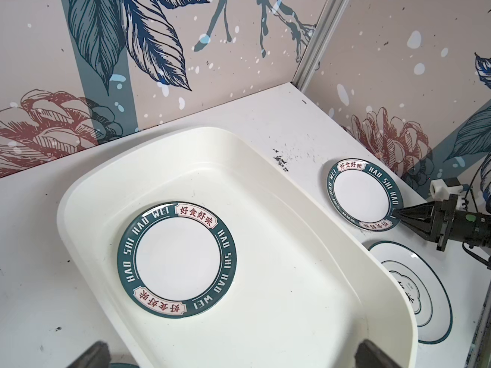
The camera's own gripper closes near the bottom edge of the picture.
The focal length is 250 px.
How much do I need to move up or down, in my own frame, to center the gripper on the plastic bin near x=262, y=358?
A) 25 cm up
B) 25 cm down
B
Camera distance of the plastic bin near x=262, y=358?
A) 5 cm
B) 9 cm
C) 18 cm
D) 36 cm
D
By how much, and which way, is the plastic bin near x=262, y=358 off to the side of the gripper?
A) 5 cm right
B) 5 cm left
A
